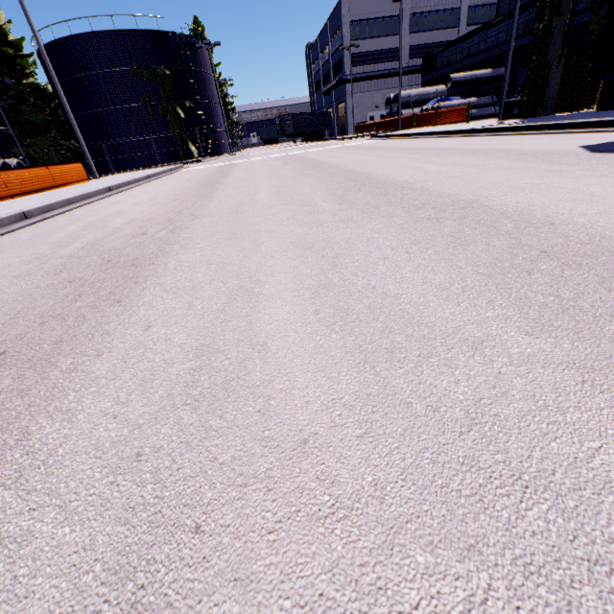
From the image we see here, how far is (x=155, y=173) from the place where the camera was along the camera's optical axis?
683 inches

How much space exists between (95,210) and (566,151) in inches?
428

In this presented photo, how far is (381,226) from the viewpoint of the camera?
10.9 feet

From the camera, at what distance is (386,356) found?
4.79 ft

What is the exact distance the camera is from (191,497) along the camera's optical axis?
0.98 m

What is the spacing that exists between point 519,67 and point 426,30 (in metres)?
22.7

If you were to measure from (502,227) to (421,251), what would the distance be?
35.6 inches

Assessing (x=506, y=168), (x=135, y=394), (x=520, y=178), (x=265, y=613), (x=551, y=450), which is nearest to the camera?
(x=265, y=613)

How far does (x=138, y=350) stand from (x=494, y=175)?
5731 millimetres

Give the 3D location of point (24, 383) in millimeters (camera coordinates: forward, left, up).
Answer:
(1653, 1522, -411)

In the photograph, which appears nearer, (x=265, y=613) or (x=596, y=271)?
(x=265, y=613)

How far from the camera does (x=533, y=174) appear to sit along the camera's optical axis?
4.69 m

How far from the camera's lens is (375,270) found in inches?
92.4

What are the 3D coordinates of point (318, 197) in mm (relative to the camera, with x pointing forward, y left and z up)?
(5375, -210, 1923)

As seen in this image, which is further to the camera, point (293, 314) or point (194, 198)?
point (194, 198)

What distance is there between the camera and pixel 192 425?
1244 mm

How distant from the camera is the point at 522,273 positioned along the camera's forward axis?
1.99m

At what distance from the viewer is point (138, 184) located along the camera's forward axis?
1361 centimetres

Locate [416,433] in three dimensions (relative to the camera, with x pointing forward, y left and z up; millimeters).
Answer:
(1080, -386, -444)

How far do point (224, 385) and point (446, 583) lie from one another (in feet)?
3.44

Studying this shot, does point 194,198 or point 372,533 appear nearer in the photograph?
point 372,533

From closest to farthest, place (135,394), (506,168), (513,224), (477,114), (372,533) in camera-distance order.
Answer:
1. (372,533)
2. (135,394)
3. (513,224)
4. (506,168)
5. (477,114)

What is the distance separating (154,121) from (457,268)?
4168 centimetres
